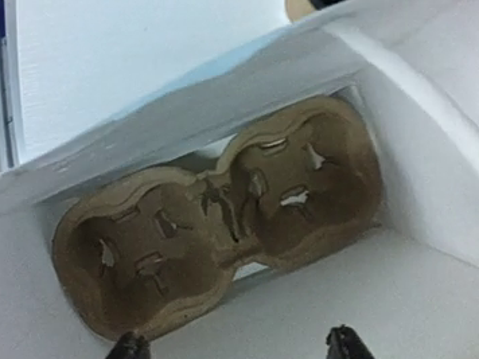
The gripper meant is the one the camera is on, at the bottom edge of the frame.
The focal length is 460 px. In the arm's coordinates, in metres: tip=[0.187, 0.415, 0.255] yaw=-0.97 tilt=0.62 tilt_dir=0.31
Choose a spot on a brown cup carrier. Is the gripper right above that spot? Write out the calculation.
Brown cup carrier: pixel (148, 253)
Spot straight below the gripper: (175, 240)
Offset right in the picture ≈ -0.018 m
Offset up in the picture ≈ -0.010 m
Picture right, in the arm's axes = (cos(yaw), sin(yaw)) = (cos(-0.97), sin(-0.97)) = (0.565, -0.825)
Picture up, in the arm's axes = (-sin(yaw), cos(yaw)) = (0.825, 0.565)
Move = offset right · picture right + offset up · picture up = -0.018 · (0.565, -0.825) + (-0.010) · (0.825, 0.565) = (-0.018, 0.009) m
New position = tip + move = (0.187, 0.415) + (-0.018, 0.009) = (0.169, 0.424) m
Distance to move = √((-0.018)² + 0.009²) = 0.02012 m
Lined up (within 0.02 m)? 0.02012 ≥ 0.02, so no
